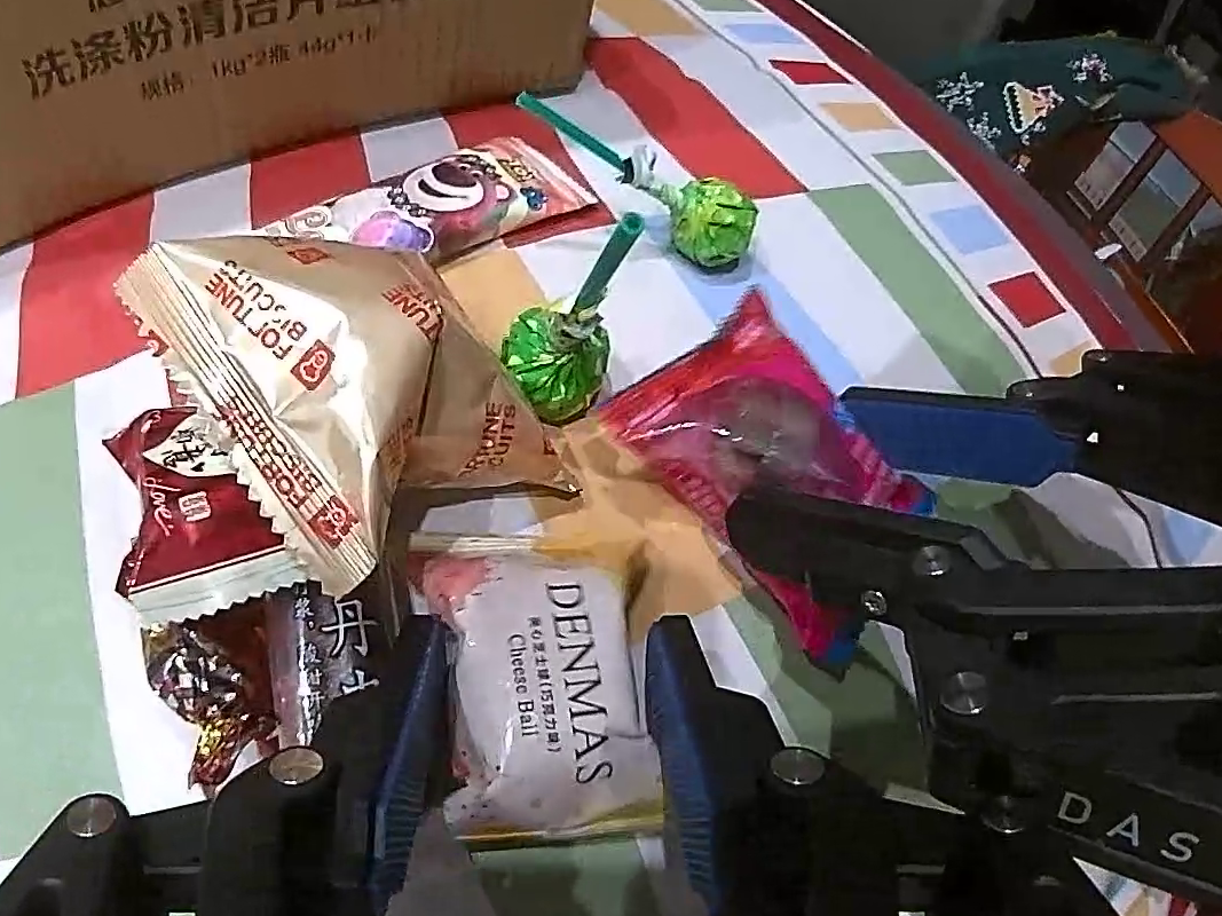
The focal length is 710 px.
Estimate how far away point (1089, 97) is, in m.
0.38
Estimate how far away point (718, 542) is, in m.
0.15
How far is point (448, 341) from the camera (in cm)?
11.3
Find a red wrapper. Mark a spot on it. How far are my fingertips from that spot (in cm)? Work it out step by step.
Where the fingertips would meet: at (543, 641), depth ≈ 13.1 cm
Red wrapper: at (734, 415), depth ≈ 13.1 cm
Ahead = object depth - fingertip depth = 13.1 - 13.1 = 0.0 cm
Right of the fingertips ≈ 3.7 cm
Down from the fingertips ≈ -4.3 cm
Straight-line distance = sqrt(ahead^2 + right^2 + down^2) = sqrt(0.0^2 + 3.7^2 + (-4.3)^2) = 5.7 cm
